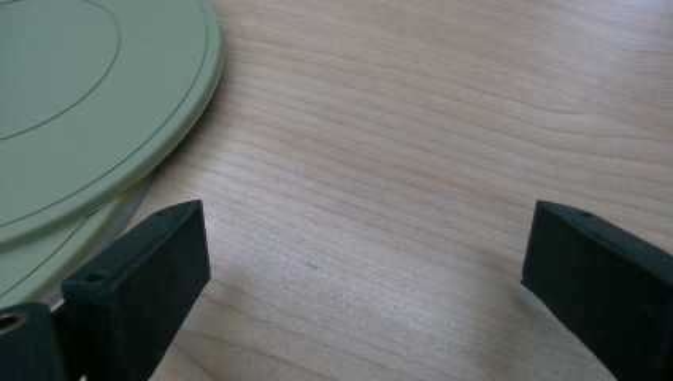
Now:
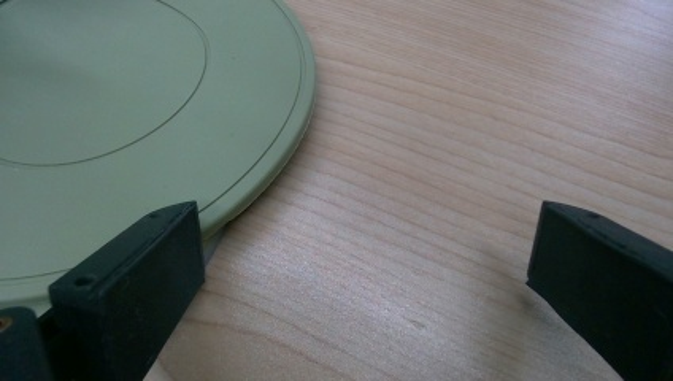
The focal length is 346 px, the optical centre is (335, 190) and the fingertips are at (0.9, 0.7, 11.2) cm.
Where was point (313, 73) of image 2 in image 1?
[218, 51]
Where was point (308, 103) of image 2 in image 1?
[209, 78]
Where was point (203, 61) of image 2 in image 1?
[116, 43]
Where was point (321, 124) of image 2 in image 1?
[237, 98]
